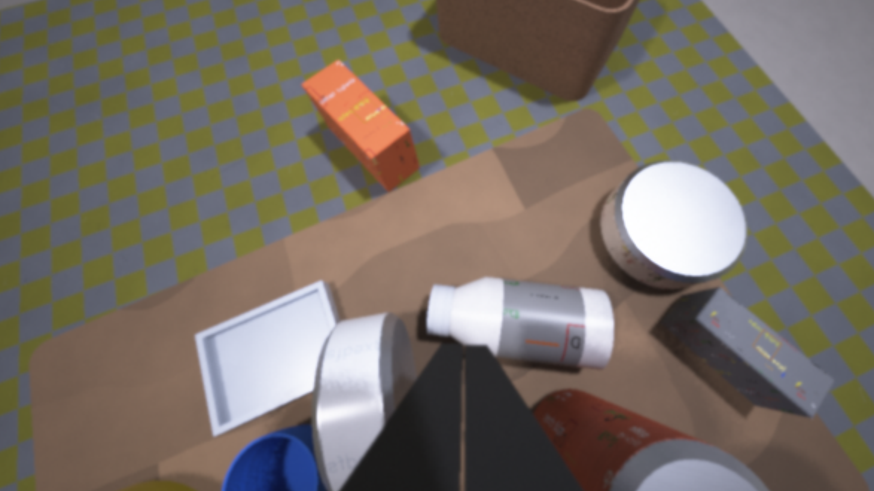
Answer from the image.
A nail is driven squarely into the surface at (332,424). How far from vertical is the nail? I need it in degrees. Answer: 5
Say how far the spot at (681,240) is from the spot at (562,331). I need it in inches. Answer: 3.9
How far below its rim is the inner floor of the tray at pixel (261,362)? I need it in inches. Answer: 0.3
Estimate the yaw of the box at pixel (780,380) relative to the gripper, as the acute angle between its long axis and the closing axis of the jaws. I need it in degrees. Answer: 44
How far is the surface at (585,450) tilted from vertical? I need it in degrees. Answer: 0
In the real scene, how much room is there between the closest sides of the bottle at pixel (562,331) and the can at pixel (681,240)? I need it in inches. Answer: 1.2
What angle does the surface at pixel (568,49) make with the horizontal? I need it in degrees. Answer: 90
